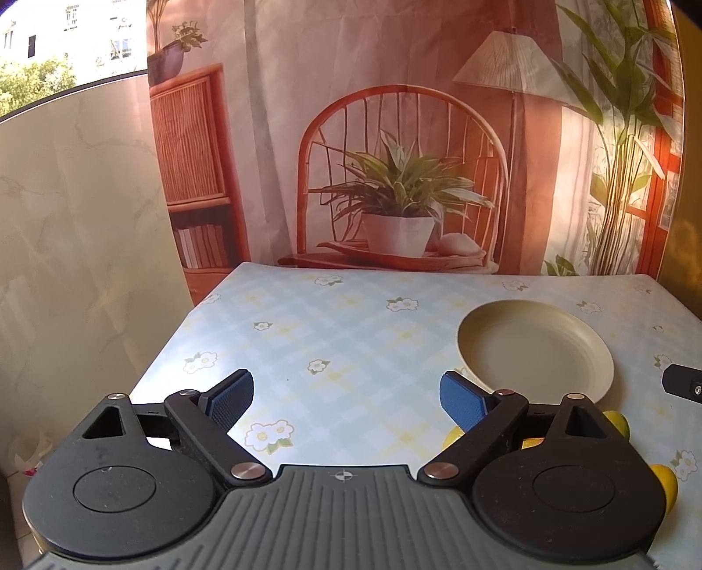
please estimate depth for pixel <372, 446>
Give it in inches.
10.3 inches
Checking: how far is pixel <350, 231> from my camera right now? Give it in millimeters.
649 millimeters
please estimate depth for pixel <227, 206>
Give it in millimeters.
644 millimeters
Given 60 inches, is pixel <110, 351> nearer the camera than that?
yes
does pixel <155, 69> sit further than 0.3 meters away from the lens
yes
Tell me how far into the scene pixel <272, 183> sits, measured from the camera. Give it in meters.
0.614 meters
